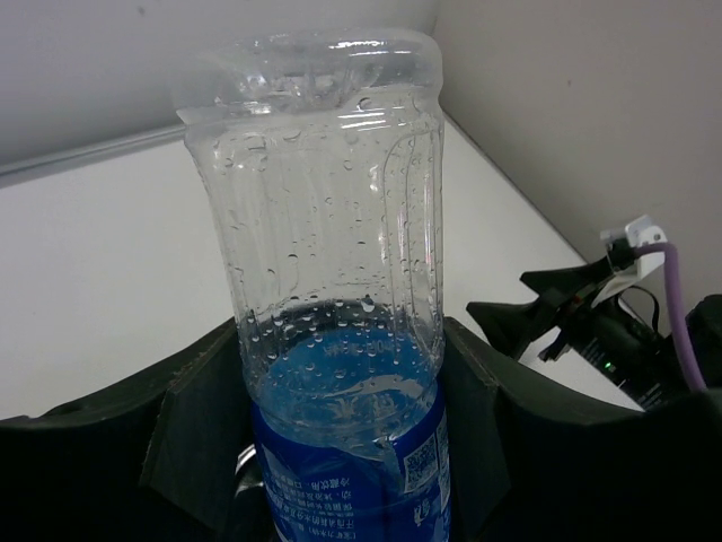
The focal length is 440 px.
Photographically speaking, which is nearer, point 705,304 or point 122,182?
point 705,304

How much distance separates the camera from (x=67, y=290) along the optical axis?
1.485 ft

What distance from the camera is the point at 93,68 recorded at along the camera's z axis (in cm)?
50.6

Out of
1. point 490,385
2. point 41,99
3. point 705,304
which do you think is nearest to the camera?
point 490,385

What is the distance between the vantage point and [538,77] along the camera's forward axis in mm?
704

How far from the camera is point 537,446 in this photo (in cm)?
6.4

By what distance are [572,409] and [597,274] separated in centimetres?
35.9

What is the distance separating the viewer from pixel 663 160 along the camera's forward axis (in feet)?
2.01

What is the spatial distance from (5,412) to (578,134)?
2.606 ft

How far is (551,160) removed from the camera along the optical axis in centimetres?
74.3

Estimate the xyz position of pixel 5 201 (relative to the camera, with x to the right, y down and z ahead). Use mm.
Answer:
(-398, -77, 484)

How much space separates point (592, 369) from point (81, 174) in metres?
0.69

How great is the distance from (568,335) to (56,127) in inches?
24.60

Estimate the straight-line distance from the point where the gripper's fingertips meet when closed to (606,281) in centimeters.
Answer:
31.3

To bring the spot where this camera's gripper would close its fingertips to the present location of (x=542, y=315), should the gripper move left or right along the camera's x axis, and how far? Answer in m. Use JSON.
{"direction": "right", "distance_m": 0.163}

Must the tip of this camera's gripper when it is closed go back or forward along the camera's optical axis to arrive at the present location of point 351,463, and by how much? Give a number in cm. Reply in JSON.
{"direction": "back", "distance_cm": 4.9}

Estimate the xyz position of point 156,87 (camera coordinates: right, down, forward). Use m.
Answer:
(-0.273, -0.240, 0.571)

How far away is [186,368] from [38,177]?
0.55 metres

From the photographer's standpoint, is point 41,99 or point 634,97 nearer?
point 41,99

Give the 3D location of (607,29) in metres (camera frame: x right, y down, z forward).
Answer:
(0.333, -0.332, 0.602)

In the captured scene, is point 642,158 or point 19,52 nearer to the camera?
point 19,52

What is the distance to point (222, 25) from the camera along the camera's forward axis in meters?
0.56

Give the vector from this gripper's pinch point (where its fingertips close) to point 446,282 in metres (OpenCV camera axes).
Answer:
(0.114, -0.004, 0.440)

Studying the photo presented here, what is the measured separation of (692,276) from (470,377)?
0.70 metres

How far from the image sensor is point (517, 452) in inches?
2.85

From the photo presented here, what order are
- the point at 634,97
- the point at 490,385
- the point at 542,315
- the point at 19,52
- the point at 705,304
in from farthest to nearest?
the point at 634,97
the point at 19,52
the point at 542,315
the point at 705,304
the point at 490,385

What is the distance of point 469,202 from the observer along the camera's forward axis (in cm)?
68.7
